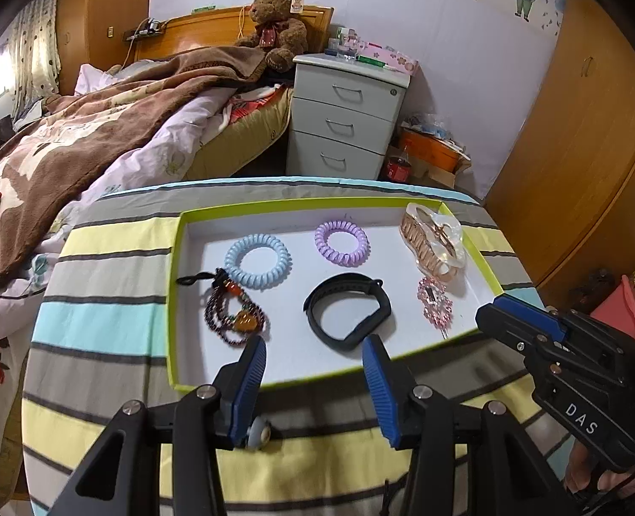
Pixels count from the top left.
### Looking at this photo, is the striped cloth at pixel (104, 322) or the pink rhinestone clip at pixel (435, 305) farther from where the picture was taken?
pink rhinestone clip

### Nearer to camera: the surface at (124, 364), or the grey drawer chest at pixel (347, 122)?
surface at (124, 364)

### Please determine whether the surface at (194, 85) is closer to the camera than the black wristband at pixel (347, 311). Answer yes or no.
no

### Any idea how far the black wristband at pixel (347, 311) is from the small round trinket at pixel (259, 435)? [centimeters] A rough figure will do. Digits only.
11

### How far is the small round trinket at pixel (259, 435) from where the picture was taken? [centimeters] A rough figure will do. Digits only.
12

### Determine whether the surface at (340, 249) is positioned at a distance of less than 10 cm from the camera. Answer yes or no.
no

